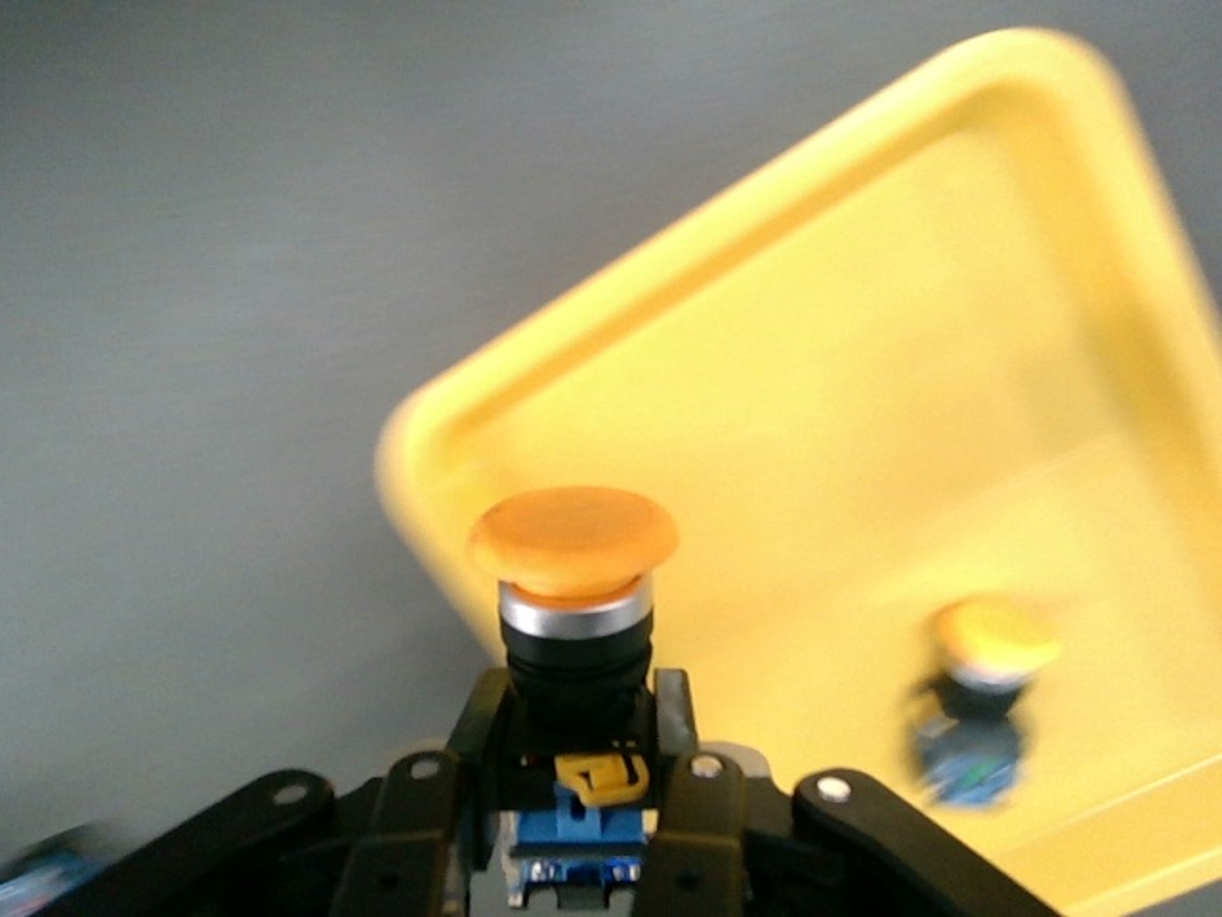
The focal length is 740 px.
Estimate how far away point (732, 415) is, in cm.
27.7
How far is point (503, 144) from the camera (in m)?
0.26
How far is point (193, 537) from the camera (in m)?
0.31
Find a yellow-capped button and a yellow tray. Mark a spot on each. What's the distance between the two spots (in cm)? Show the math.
Yellow-capped button: at (571, 547), depth ≈ 13.0 cm
Yellow tray: at (915, 383), depth ≈ 27.1 cm
Difference across the image ≈ 12.6 cm
Depth difference = 27.1 − 13.0 = 14.1 cm
Straight-line distance = √(difference across the image² + depth difference²) = √(12.6² + 14.1²) = 18.9 cm
